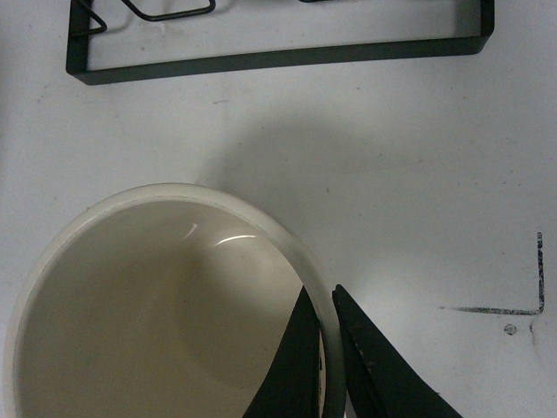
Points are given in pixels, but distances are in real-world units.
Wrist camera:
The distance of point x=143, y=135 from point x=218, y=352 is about 126 mm.
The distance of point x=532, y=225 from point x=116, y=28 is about 249 mm.
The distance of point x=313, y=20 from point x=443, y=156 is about 97 mm.
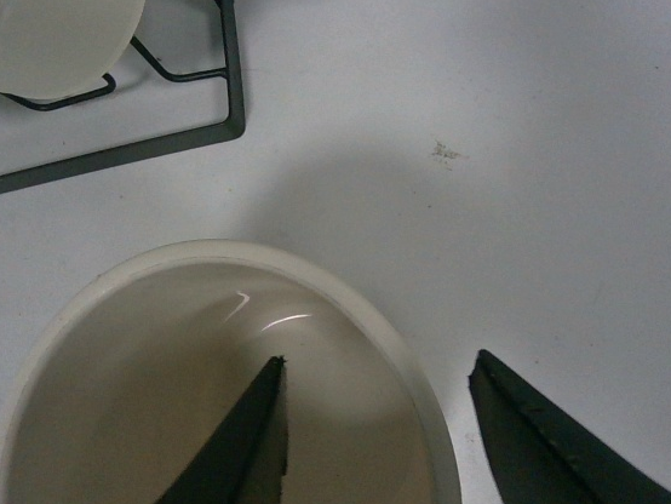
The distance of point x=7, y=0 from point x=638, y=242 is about 192 mm.
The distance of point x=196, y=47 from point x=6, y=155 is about 103 mm.
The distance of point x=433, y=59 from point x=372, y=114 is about 31 mm.
